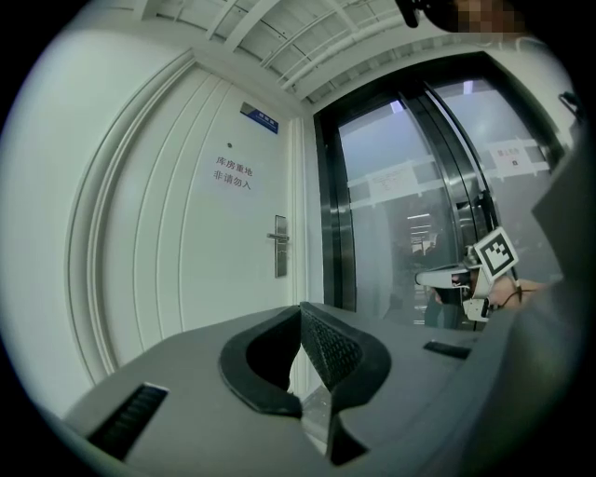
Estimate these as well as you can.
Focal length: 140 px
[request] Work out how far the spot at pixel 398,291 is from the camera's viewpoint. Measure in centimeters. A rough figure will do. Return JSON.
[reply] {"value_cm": 75}
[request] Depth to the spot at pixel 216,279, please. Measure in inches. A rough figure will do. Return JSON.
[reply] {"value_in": 19}
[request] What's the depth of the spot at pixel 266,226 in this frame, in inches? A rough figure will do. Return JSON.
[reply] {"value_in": 28}
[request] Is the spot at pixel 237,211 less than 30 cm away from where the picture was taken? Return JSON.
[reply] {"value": false}
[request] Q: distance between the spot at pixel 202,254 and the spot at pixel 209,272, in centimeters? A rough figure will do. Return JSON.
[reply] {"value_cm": 7}
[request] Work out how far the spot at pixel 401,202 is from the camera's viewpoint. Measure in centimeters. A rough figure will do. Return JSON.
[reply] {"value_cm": 79}
